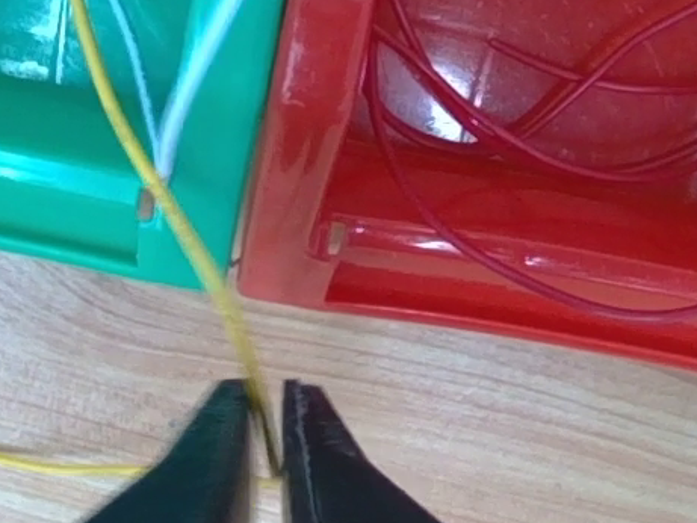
| farther target (the spot at (250, 99), the spot at (597, 310)) | the spot at (597, 310) |
| the spot at (472, 182)/the spot at (257, 38) farther from lens | the spot at (472, 182) |
| depth reading for the spot at (464, 50) | 18.8 cm |
| distance from camera to the spot at (298, 413) | 12.4 cm |
